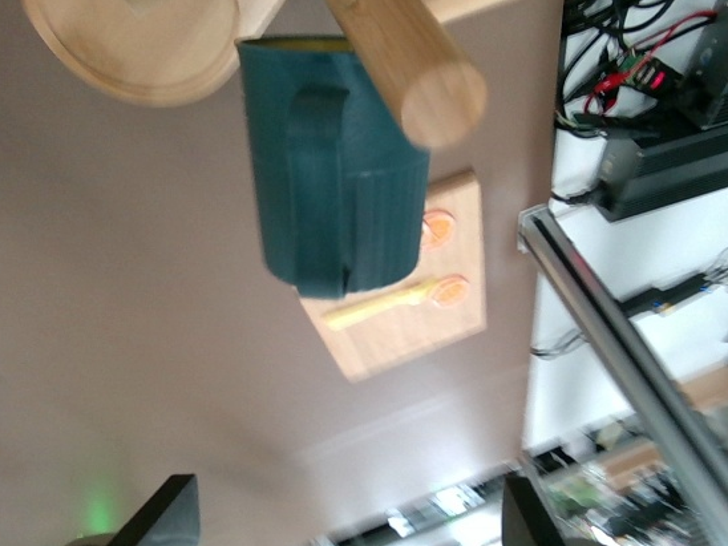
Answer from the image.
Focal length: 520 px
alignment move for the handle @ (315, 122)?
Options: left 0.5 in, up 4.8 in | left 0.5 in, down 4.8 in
left 0.5 in, up 4.8 in

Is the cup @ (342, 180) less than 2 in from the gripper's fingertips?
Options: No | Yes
No

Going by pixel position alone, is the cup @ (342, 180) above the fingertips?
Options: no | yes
yes

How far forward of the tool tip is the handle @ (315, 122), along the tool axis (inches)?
0.6 in

